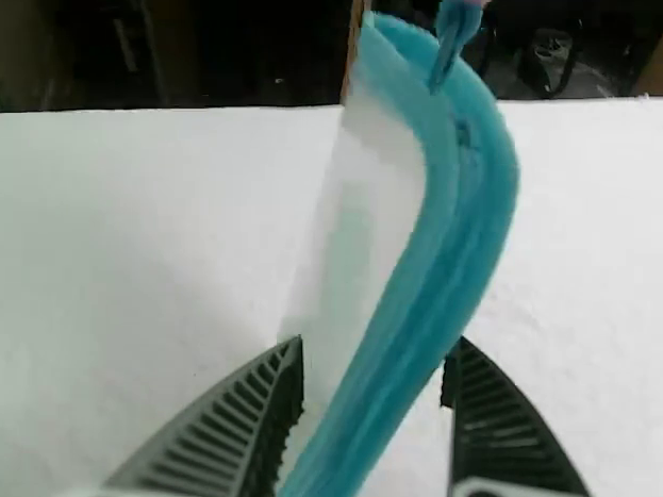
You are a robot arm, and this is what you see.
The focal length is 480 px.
I need to know: is the spot at pixel 57,445 nearer the camera than the spot at pixel 200,221 is? Format: JSON
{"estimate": true}
What's the depth of the spot at pixel 243,114 in this frame, in m? Format: JSON
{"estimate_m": 0.442}
How far into the scene is the spot at pixel 645,54, counting from the camera, in m? Format: JSON
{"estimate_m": 1.815}
